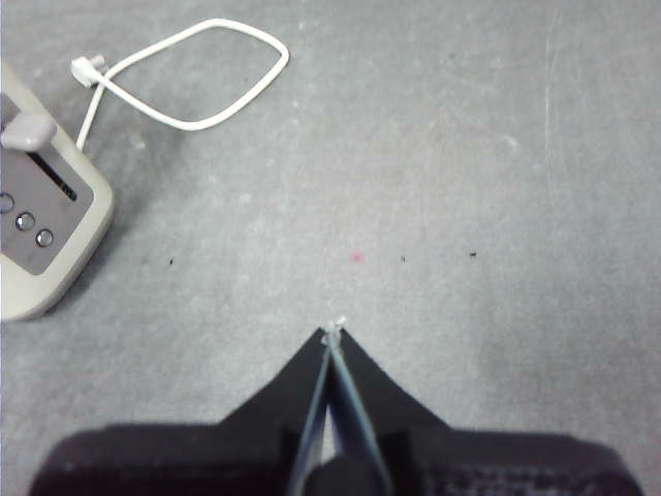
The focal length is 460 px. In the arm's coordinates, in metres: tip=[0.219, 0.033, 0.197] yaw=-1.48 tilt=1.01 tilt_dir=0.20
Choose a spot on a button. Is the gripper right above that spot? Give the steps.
Button: at (6, 204)
Going straight down, the gripper lands at: (386, 471)
Offset right in the picture ≈ -0.239 m
Offset up in the picture ≈ 0.148 m
Picture right, in the arm's axes = (cos(yaw), sin(yaw)) = (cos(-1.48), sin(-1.48)) = (0.091, -0.996)
Picture up, in the arm's axes = (-sin(yaw), cos(yaw)) = (0.996, 0.091)
Move = offset right × picture right + offset up × picture up = -0.239 × (0.091, -0.996) + 0.148 × (0.996, 0.091) = (0.126, 0.252) m
Goal = tip + move = (0.219, 0.033) + (0.126, 0.252) = (0.345, 0.285) m
Length of the move = √(0.126² + 0.252²) = 0.282 m
Lined up (within 0.02 m)? 0.282 ≥ 0.02, so no
